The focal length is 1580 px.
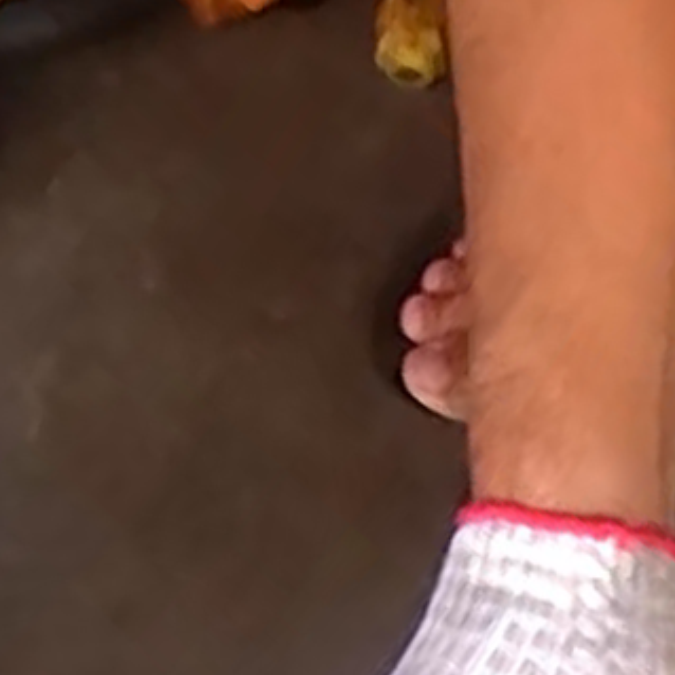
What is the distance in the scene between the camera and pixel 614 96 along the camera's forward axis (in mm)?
354

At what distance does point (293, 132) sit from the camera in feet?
2.169

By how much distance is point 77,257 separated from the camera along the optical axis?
64.3cm

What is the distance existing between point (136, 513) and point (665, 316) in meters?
0.278

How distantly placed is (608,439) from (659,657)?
0.047 meters

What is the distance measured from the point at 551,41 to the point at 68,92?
34.4 cm

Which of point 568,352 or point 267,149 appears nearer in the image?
point 568,352

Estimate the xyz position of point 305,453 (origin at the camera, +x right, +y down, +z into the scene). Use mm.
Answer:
(-12, 43, 582)

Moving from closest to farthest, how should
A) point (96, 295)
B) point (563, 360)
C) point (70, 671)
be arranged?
point (563, 360) < point (70, 671) < point (96, 295)

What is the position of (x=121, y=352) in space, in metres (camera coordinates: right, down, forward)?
(-0.083, 0.006, 0.613)

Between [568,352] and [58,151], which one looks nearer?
[568,352]

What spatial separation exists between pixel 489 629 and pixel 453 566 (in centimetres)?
2.6

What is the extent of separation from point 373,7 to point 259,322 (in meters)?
0.160

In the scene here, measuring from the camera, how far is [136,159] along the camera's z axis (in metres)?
0.666

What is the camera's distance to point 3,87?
2.129 feet

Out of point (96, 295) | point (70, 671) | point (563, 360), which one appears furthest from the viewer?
point (96, 295)

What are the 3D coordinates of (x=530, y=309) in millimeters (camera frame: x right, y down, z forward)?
(41, -6, 339)

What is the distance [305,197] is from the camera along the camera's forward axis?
2.114 ft

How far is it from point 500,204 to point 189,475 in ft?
0.842

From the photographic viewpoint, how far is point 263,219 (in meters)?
0.639

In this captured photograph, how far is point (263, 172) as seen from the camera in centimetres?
65.0

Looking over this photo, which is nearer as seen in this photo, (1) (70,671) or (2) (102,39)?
(1) (70,671)

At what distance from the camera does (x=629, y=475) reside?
33.4 centimetres
